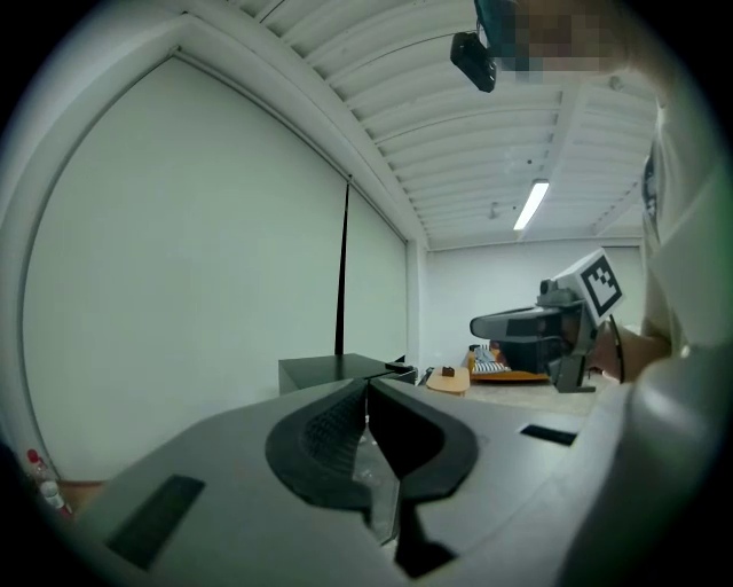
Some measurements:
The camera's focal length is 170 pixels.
how far is it the surface at 314,382 to the surface at 344,369
A rough figure will do. 16cm.
What's the straight distance from the surface at 362,278 over to the surface at 486,307? A rough figure will do. 299cm.
Depth of the surface at 416,308 from the viewer? A rough figure will do. 289cm.
How far back from the lens is the surface at 486,307? A rough figure will do. 319cm.
How far away does the surface at 314,382 sit from the point where this was shot? A rough figure will do. 45cm.
Depth estimate for the surface at 344,369, please. A rough figure will do. 60cm.
What's the front-to-back distance from the surface at 365,311 to the surface at 457,195, relative to the camera? A rough figure will do. 42cm.
